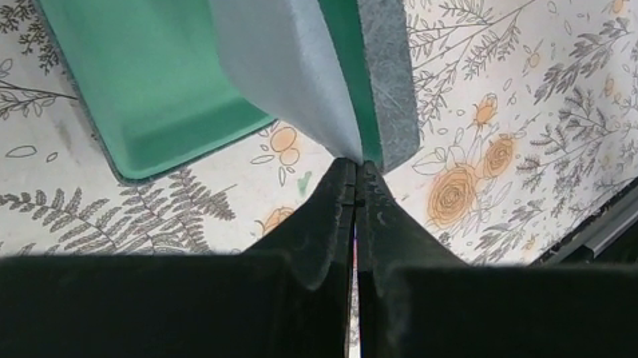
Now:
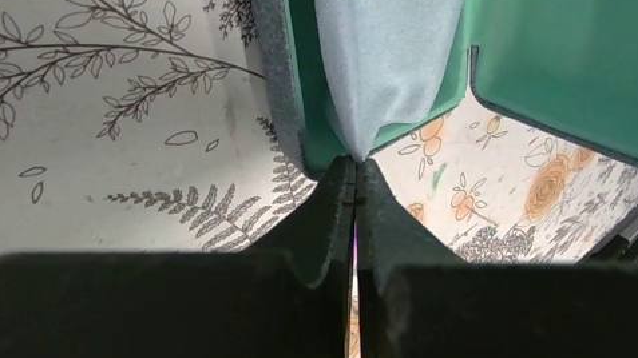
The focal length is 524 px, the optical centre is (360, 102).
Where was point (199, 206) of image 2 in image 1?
[49, 206]
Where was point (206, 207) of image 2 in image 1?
[56, 207]
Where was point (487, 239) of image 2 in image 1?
hidden
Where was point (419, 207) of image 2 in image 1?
[289, 211]
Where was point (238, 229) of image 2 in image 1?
[92, 225]
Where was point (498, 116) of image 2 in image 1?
hidden
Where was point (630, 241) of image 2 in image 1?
[596, 251]
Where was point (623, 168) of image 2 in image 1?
[558, 177]
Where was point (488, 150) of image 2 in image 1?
hidden
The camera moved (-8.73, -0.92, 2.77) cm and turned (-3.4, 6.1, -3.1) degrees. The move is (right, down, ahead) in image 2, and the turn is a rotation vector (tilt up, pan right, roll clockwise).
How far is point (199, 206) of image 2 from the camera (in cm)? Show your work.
Same point in image 1: (49, 206)
Lens distortion: small
Corrected for the turn = (49, 206) rotated by (3.4, -6.1, 3.1) degrees = (-33, 161)
Parallax in x = -33 - 199 = -232 px
Pixels from centre = -33 - 360 = -393 px
Depth = (focal length · move right - pixels from centre · move ahead) / parallax = (524 · (-8.73) - (-393) · 2.77) / (-232) = (-4574.52 - (-1088.61)) / (-232) = -3485.91 / (-232) = 15.0 cm
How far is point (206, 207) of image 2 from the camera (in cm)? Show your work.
Same point in image 1: (56, 207)
Lens distortion: small
Corrected for the turn = (56, 207) rotated by (3.4, -6.1, 3.1) degrees = (-25, 162)
Parallax in x = -25 - 206 = -231 px
Pixels from centre = -25 - 360 = -385 px
Depth = (focal length · move right - pixels from centre · move ahead) / parallax = (524 · (-8.73) - (-385) · 2.77) / (-231) = (-4574.52 - (-1066.45)) / (-231) = -3508.07 / (-231) = 15.2 cm
